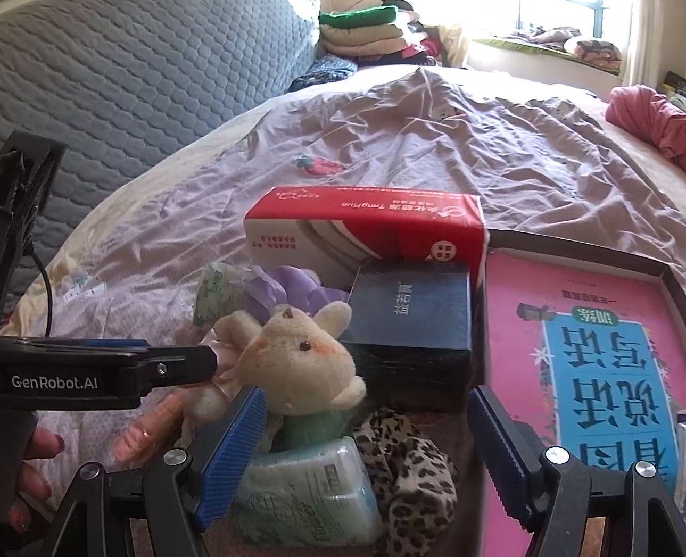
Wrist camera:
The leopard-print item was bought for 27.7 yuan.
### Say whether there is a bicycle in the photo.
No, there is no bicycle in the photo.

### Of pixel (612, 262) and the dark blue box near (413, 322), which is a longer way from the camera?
pixel (612, 262)

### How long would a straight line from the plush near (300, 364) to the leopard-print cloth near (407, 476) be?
6.9cm

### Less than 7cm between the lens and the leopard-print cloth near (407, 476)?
nope

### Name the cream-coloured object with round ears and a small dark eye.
A plush animal toy.

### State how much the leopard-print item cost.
The leopard-print item cost 27.7 yuan.

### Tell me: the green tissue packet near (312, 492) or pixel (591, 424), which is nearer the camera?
the green tissue packet near (312, 492)

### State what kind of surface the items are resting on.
A bed with a rumpled sheet.

